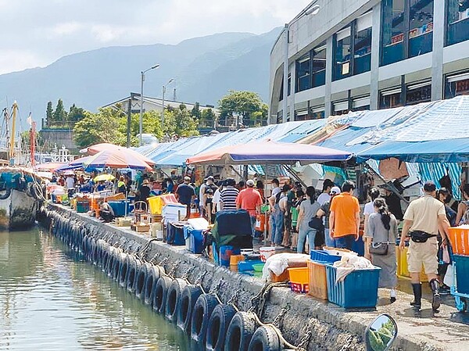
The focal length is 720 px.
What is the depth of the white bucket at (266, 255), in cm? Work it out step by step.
Endpoints: (258, 251), (276, 251)
True span: about 30.8 cm
Span in pixels = 276 - 258 = 18 px
Distance = focal length * true span / span in pixels = 720 * 30.8 / 18 = 1232.0 cm
